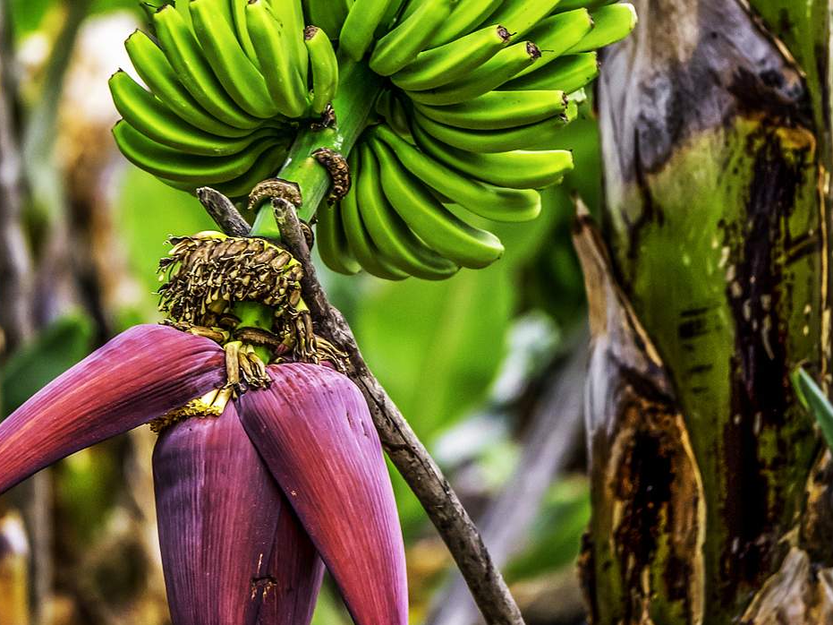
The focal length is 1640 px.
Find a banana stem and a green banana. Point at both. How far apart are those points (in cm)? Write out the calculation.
Banana stem: pixel (330, 137), depth: about 100.2 cm
Green banana: pixel (462, 185), depth: about 109.2 cm
Offset across the image: about 9.0 cm
Depth offset = 109.2 - 100.2 = 9.0 cm
Straight-line distance = sqrt(offset across the image^2 + depth offset^2) = sqrt(9.0^2 + 9.0^2) = 12.7 cm
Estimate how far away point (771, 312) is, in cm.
115.3
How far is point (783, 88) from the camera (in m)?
1.16
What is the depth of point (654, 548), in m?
1.18
